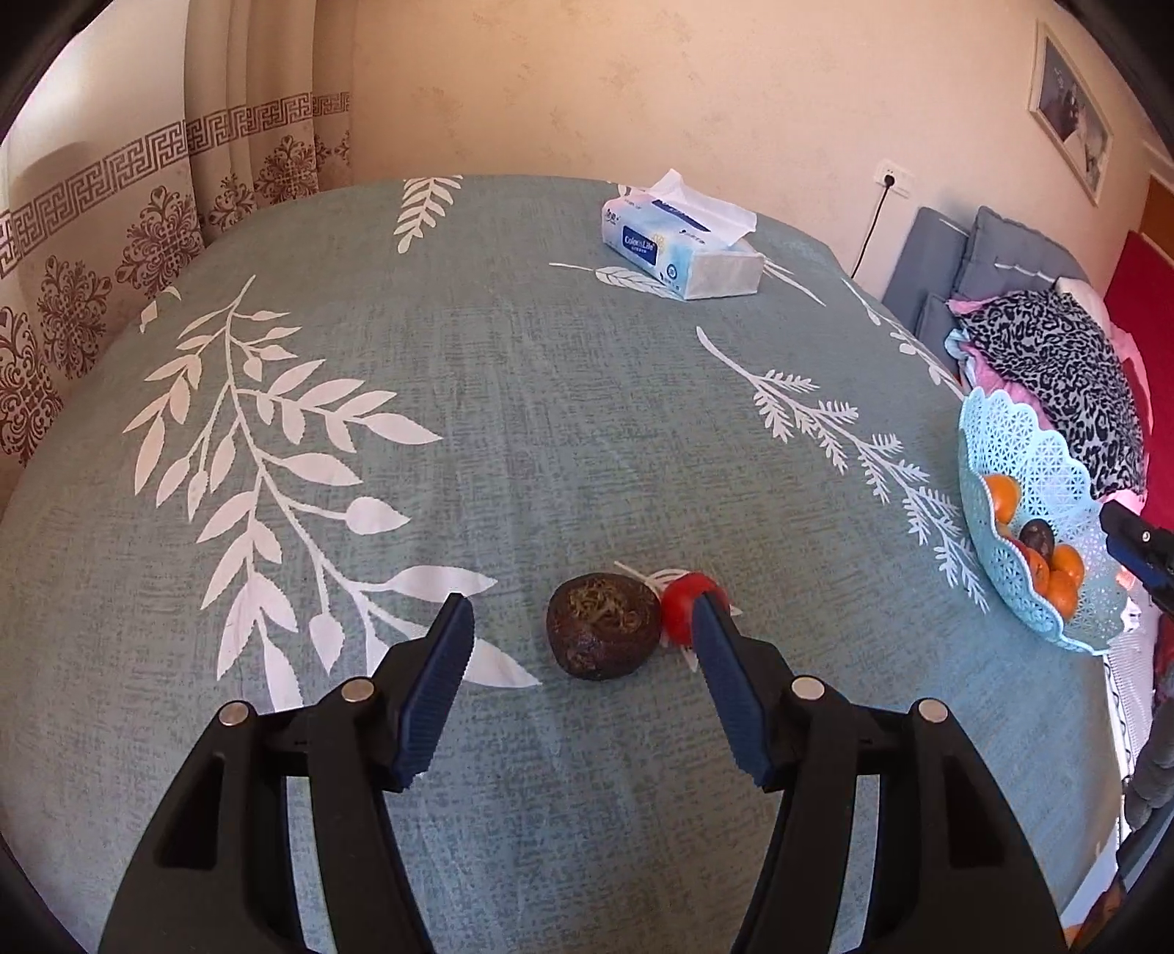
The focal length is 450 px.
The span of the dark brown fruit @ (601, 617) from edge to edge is 3.8 centimetres.
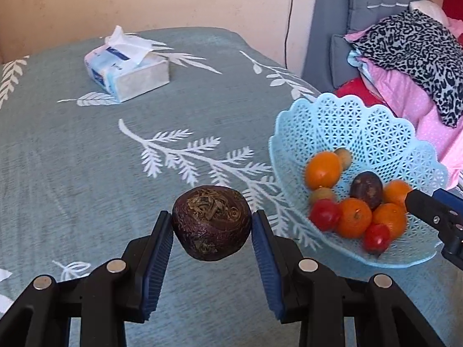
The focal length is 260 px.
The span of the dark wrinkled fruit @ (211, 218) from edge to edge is 3.6 centimetres.
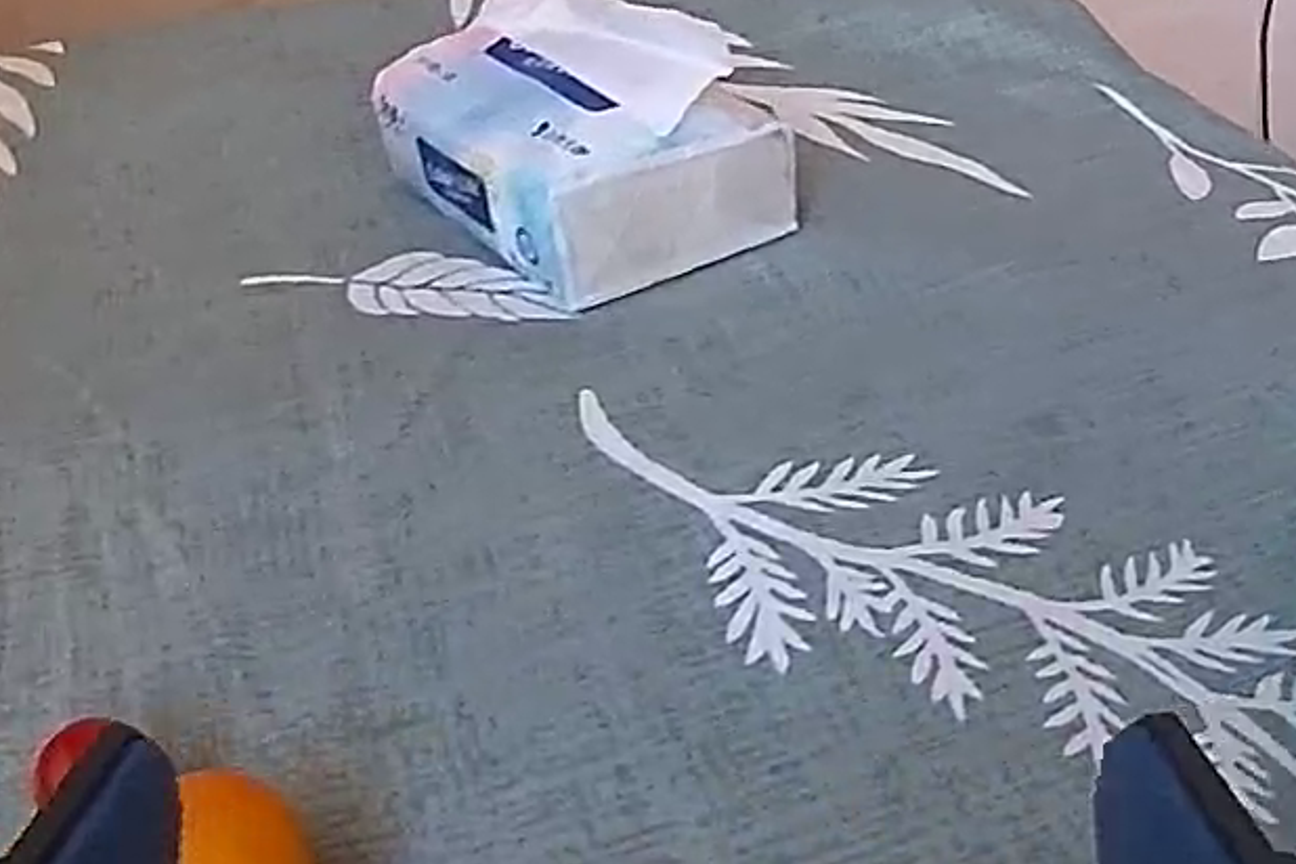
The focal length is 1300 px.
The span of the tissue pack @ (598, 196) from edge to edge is 6.6 centimetres.
